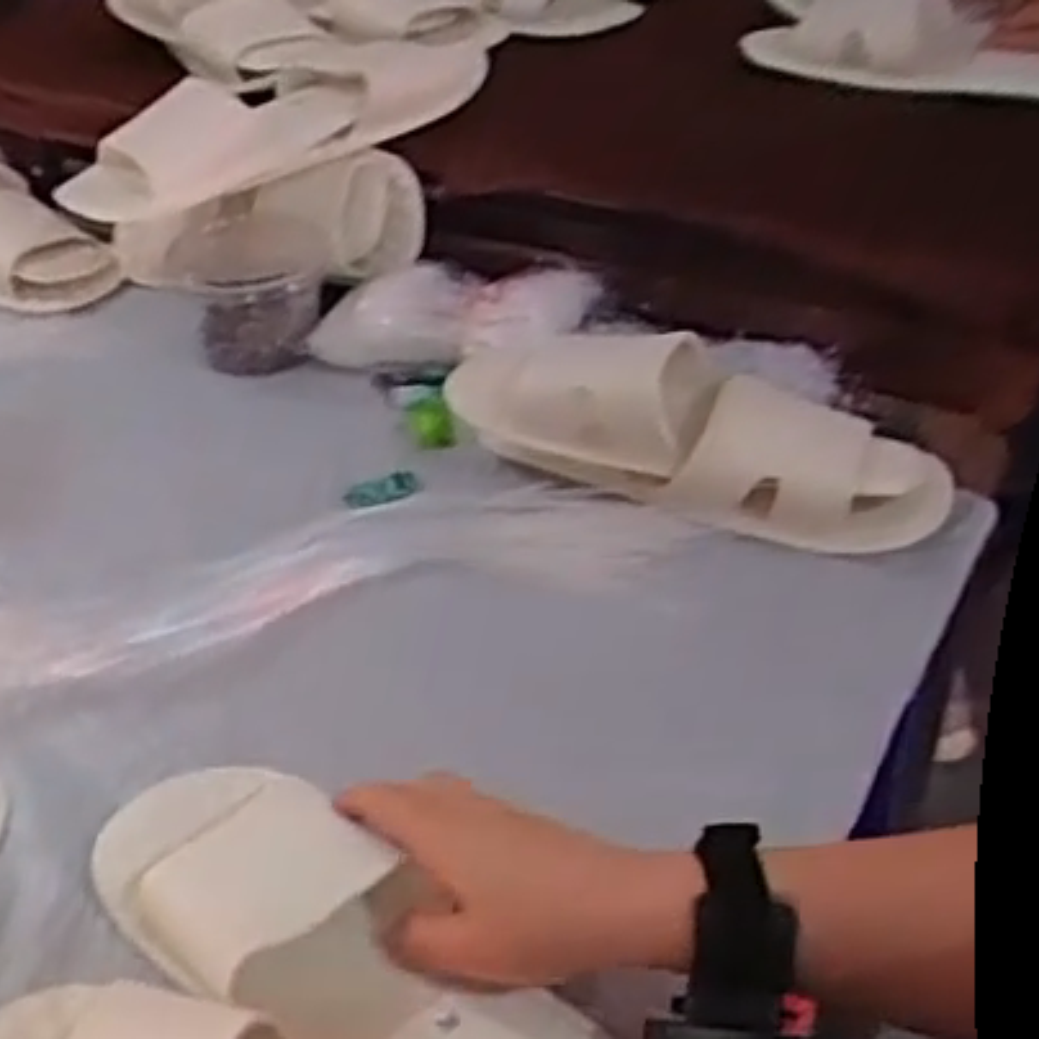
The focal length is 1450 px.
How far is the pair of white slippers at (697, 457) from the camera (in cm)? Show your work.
Edge pixels: (466, 357), (952, 512)
Physical span ≈ 30.8 cm
Span in the image = √((952 - 466)² + (512 - 357)²) = 510 px
Distance from the camera = focal length · physical span / span in the image = 1450 · 30.8 / 510 = 87.6 cm
